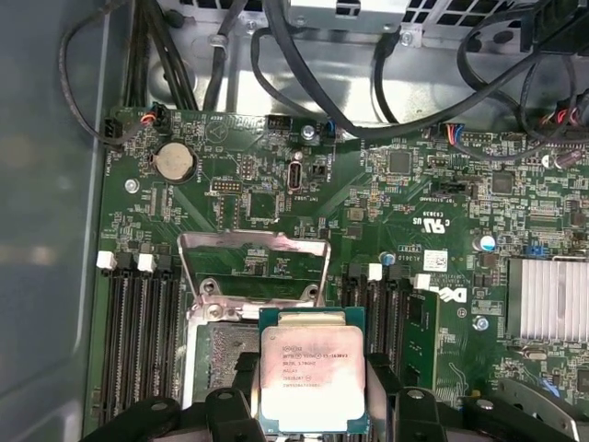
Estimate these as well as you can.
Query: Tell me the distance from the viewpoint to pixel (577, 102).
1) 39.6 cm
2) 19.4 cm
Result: 2) 19.4 cm
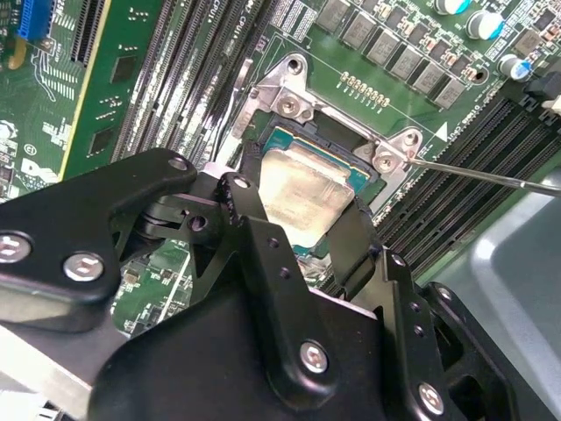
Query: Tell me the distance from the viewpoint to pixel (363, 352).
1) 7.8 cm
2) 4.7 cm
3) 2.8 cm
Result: 1) 7.8 cm
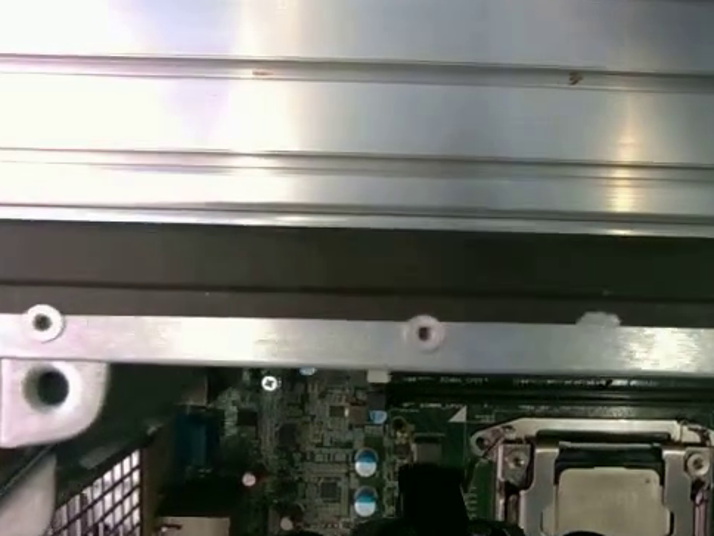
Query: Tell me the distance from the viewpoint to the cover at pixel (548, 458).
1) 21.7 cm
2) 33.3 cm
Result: 1) 21.7 cm
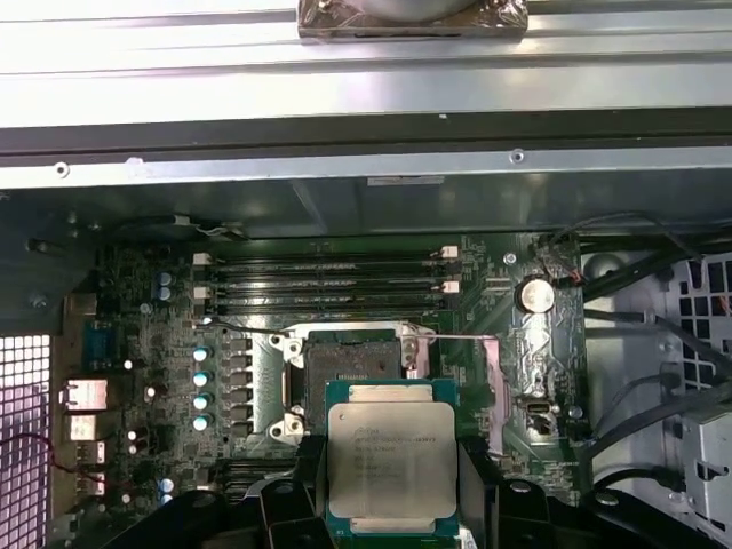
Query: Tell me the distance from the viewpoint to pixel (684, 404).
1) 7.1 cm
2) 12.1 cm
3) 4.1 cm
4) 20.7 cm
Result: 4) 20.7 cm
